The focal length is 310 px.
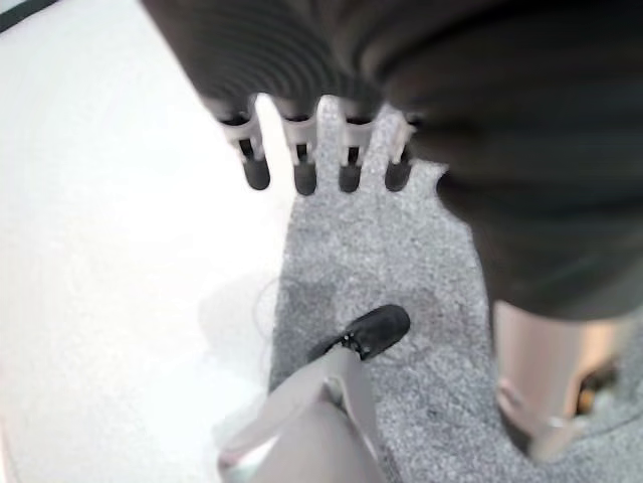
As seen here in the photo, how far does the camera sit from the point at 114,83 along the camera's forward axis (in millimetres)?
741

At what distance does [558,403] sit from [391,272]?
49.8cm

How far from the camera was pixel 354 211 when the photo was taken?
24.67 inches

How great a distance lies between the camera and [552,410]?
104mm

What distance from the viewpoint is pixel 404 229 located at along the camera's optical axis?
2.011 ft

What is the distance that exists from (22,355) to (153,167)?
46.6 cm

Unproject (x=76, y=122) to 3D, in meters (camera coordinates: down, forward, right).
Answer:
(-0.322, 0.727, -0.592)

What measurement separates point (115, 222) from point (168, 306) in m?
0.223

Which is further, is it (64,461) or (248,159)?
(64,461)

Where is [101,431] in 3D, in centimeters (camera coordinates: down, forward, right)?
(32.2, 59.6, -43.6)

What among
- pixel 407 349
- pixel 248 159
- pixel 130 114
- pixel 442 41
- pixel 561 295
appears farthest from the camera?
pixel 130 114

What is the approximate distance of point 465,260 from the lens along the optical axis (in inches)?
23.46

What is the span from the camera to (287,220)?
63.9 cm

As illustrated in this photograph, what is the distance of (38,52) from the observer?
781mm

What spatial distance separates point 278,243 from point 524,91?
60.2 cm

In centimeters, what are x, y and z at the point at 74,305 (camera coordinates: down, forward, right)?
(9.1, 64.3, -52.6)

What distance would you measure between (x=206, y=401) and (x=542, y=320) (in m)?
0.632

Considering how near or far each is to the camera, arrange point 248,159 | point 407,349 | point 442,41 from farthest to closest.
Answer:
1. point 407,349
2. point 248,159
3. point 442,41

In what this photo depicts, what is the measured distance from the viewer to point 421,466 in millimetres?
531

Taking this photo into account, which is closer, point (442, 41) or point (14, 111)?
point (442, 41)

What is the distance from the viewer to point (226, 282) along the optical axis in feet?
2.051

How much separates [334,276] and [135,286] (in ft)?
1.332

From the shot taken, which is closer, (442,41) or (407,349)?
(442,41)
